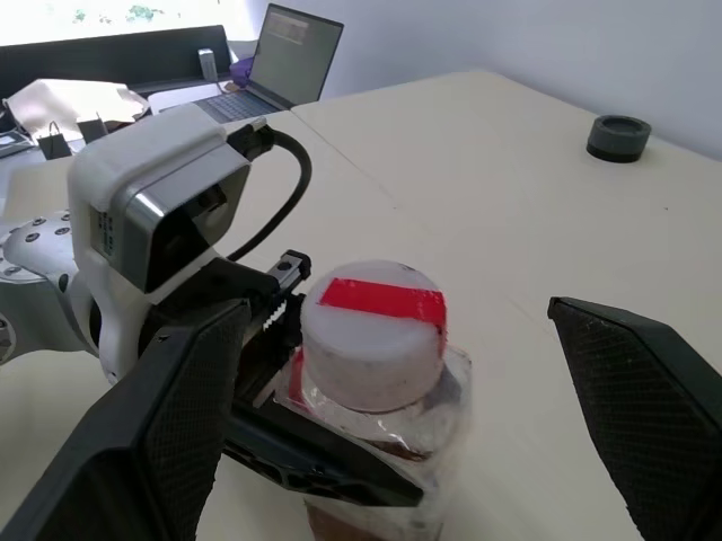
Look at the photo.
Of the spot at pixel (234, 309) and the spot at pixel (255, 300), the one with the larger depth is the spot at pixel (255, 300).
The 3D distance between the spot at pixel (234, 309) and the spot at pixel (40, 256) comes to 5.7 inches.
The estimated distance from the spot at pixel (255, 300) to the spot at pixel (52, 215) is 4.9 inches.
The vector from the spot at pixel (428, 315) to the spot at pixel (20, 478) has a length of 11.3 inches.
